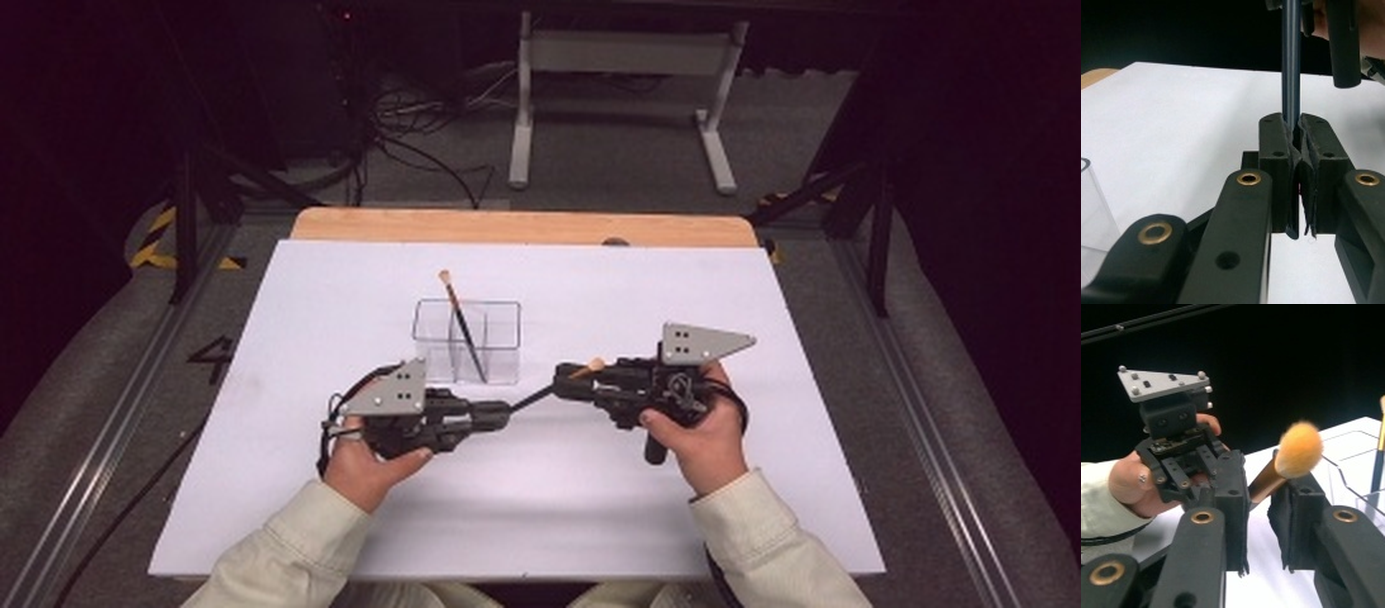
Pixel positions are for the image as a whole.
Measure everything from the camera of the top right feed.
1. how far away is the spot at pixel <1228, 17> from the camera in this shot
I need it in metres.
Approximately 0.802m.
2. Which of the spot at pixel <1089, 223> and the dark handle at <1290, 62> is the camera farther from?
The spot at pixel <1089, 223>.
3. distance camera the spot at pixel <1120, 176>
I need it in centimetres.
Approximately 29.1cm.
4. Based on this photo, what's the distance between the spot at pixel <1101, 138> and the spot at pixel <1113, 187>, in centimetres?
Approximately 10.4cm.
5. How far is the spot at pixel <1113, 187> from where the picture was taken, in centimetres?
Approximately 27.7cm.
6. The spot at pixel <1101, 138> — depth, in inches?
Approximately 14.0in.
